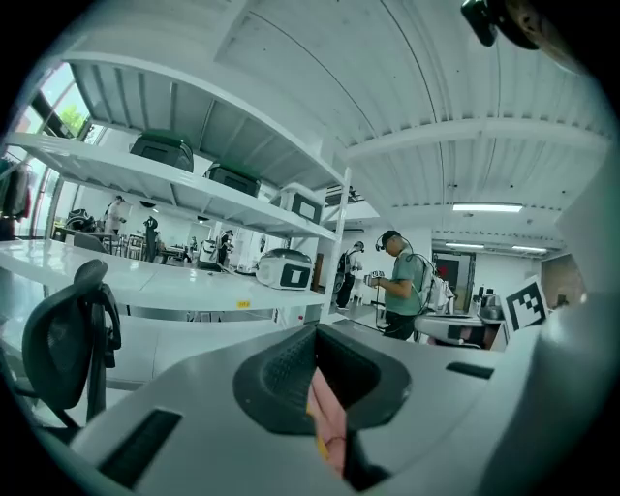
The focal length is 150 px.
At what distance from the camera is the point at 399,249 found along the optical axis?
1.234m

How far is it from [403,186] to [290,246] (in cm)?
239.5

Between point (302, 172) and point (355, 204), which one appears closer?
point (302, 172)

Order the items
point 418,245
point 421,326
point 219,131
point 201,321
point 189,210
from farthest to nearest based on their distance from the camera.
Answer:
point 418,245
point 201,321
point 189,210
point 219,131
point 421,326

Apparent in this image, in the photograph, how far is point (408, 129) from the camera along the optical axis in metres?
1.200

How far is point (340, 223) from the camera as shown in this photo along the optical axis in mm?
996

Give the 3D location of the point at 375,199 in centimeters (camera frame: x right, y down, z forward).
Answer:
(125.2, -99.7, 269.7)

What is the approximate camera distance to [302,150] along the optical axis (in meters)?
0.724

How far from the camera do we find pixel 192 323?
0.827 meters

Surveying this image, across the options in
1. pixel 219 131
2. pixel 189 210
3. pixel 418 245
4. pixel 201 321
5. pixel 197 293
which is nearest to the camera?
pixel 197 293

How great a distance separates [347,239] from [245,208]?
4.522 m

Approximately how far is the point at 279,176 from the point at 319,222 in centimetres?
53.9

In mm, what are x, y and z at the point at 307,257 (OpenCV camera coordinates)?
(-34, 58, 1017)

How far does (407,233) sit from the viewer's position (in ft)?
12.211

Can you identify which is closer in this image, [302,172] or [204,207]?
[204,207]

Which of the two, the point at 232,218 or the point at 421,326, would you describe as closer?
the point at 421,326

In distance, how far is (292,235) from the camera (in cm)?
127.8

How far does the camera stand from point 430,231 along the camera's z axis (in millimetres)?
3336

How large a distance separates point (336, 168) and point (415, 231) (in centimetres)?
308.4

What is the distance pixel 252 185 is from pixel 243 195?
0.855ft

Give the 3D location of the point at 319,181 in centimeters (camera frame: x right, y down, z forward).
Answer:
(5.2, -52.0, 106.5)

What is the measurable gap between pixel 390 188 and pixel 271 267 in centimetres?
273.3

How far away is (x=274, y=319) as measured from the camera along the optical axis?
1.306 metres
